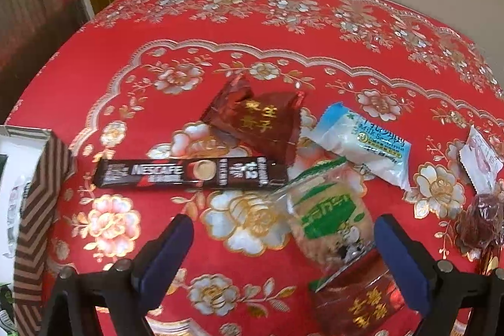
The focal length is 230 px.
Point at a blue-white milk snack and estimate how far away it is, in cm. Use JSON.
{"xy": [362, 144], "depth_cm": 15.7}
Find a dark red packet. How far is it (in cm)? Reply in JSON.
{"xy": [356, 302], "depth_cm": 10.2}
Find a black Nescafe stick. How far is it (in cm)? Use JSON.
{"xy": [188, 172], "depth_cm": 14.5}
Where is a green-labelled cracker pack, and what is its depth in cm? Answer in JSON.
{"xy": [328, 223], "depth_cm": 12.0}
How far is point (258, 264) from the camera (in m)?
0.13
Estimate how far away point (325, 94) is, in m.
0.21
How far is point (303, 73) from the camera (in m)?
0.22
